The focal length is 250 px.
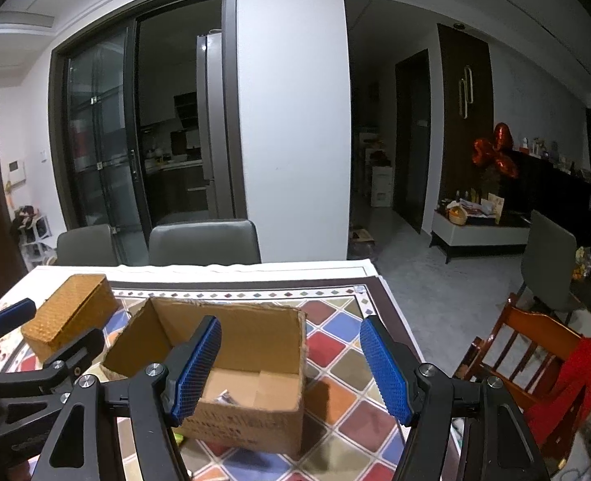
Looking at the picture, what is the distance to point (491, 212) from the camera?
1.898 metres

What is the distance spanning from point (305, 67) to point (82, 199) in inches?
73.27

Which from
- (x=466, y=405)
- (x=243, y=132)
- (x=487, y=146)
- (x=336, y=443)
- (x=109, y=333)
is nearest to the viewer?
(x=466, y=405)

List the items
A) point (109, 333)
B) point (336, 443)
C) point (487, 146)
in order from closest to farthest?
point (336, 443), point (109, 333), point (487, 146)

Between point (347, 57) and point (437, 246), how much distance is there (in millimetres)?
2013

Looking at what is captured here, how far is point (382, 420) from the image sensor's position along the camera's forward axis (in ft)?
0.920

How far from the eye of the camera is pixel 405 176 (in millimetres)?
3070

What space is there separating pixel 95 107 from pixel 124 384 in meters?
2.013

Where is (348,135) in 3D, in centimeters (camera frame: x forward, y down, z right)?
(126.8, -56.6, 28.6)

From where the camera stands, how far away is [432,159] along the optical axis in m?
2.232

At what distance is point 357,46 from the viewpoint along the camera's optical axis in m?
2.712

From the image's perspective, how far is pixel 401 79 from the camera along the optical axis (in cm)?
255.1

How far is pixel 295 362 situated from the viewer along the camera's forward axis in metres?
0.349

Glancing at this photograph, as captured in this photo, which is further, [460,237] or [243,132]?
[460,237]

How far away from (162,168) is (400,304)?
3.387m

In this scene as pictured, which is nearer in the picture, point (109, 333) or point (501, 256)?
point (109, 333)

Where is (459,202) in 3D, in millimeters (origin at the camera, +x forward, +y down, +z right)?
(1922, -352, 1474)

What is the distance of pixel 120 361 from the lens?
0.235 meters

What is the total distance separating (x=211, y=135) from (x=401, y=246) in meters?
1.981

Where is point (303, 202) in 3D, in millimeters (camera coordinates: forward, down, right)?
(1422, -213, 47)

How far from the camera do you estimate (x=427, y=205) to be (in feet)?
8.023

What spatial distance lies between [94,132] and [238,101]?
3.728 ft

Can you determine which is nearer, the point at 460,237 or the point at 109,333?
the point at 109,333
